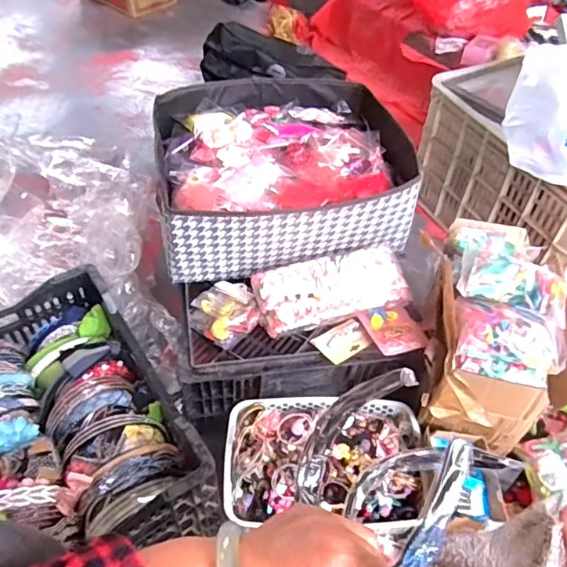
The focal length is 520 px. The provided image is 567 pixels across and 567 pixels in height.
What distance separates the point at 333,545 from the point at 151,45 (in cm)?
189.8

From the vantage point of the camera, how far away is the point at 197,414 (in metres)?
0.85

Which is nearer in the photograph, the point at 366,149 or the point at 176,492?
the point at 176,492

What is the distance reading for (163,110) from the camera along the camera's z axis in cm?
93.4

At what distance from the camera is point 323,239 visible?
81.9 cm

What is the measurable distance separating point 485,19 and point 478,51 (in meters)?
0.09

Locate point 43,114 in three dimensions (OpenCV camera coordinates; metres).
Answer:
(-0.718, -0.505, 1.561)

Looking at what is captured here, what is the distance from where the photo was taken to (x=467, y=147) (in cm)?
113.2

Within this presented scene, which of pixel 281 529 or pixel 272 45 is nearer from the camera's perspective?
pixel 281 529

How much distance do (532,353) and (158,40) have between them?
1694 mm

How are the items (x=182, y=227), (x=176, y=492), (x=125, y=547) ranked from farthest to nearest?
(x=182, y=227) > (x=176, y=492) > (x=125, y=547)

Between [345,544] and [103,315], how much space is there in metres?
0.63

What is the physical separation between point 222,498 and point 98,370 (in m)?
0.25

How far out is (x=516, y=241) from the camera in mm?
875

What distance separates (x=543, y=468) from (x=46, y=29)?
86.18 inches

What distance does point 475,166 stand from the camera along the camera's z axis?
1.13 metres

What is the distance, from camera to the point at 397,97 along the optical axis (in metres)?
1.78

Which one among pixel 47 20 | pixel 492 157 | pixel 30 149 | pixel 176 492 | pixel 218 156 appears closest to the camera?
pixel 176 492

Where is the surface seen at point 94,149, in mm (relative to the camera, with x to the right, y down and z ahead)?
(-505, -358, 1394)

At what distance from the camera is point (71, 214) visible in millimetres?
1137

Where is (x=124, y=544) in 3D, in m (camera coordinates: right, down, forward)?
(-0.094, 0.154, 0.309)

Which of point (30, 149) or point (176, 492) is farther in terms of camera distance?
point (30, 149)

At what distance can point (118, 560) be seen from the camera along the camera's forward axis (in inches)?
11.65
